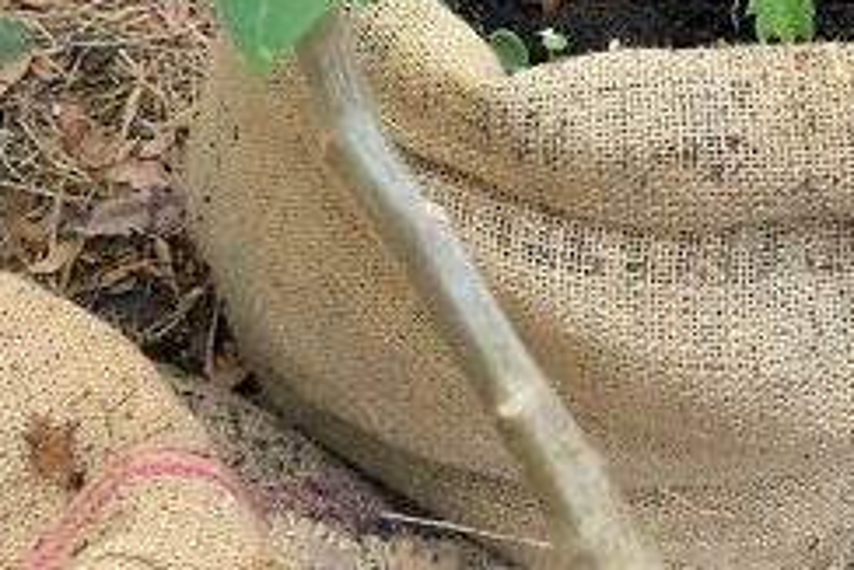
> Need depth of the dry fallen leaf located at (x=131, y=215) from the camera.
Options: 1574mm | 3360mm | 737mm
1574mm
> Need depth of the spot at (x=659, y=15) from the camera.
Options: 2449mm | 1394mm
1394mm
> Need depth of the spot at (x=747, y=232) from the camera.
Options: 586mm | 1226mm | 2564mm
1226mm
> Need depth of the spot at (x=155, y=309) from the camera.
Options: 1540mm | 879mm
1540mm
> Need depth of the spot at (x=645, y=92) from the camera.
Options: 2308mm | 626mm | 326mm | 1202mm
1202mm
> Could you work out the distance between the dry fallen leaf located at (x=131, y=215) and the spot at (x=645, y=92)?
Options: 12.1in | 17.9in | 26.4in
17.9in
